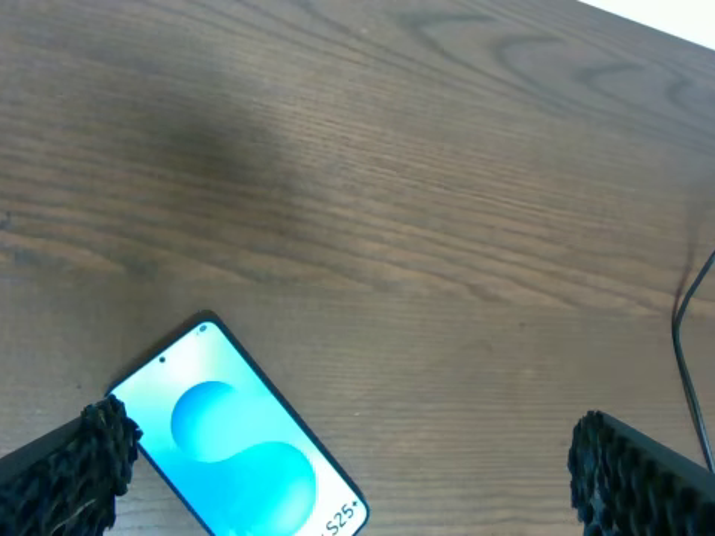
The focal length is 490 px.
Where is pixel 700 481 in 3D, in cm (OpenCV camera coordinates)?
(4.9, 3.0, 6.8)

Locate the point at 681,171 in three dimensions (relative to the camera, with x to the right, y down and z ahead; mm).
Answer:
(344, -102, 514)

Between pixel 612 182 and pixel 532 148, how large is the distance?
0.10 metres

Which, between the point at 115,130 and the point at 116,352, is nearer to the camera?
the point at 116,352

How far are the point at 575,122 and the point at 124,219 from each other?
16.27 inches

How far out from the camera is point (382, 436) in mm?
316

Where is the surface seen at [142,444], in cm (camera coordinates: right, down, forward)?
(-11.6, 9.5, 25.8)

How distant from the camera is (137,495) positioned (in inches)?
10.15

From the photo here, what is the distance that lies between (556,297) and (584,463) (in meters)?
0.33

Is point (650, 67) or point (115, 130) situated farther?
point (650, 67)

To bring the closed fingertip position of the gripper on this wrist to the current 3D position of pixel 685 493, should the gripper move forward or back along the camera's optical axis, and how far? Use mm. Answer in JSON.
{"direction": "back", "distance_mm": 26}

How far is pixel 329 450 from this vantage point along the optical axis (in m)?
0.30

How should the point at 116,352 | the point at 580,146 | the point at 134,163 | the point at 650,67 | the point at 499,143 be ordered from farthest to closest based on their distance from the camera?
the point at 650,67 → the point at 580,146 → the point at 499,143 → the point at 134,163 → the point at 116,352

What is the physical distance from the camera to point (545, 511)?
344 mm

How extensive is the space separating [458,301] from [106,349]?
0.781ft

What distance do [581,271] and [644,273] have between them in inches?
3.03

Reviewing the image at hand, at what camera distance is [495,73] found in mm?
450

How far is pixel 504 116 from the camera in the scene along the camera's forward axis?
0.44 meters

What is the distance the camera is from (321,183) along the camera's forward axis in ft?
1.15

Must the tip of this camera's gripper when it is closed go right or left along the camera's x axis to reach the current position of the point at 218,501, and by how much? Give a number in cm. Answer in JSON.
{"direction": "left", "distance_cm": 7.5}

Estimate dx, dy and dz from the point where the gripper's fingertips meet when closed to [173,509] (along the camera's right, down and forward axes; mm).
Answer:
(-99, 99, 167)

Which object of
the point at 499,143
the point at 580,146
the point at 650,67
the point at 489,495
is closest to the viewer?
the point at 489,495

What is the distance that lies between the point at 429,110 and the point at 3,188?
309 millimetres

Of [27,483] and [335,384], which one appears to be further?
[335,384]

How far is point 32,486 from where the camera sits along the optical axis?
0.07 m

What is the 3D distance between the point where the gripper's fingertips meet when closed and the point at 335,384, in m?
0.22

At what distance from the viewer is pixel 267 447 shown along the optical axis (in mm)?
279
